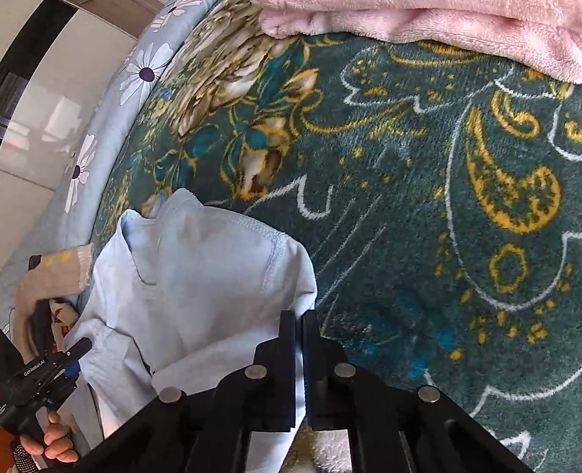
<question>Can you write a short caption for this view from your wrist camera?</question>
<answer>A black gripper reaches toward a crumpled pale blue cloth lying on a dark green patterned fabric.</answer>
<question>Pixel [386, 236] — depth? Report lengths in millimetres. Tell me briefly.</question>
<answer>Relative to the camera, pixel [386, 236] sits at a depth of 113 millimetres.</answer>
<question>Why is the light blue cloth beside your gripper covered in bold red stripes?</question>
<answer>The light blue cloth isn't striped; it looks plain.</answer>
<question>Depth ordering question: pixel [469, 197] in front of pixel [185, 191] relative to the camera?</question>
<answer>Yes</answer>
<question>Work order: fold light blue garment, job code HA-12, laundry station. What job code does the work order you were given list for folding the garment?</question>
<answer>Job code HA-12</answer>
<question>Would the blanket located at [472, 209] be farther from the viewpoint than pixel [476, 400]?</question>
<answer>Yes</answer>
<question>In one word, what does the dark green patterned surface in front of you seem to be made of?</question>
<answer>Fabric</answer>
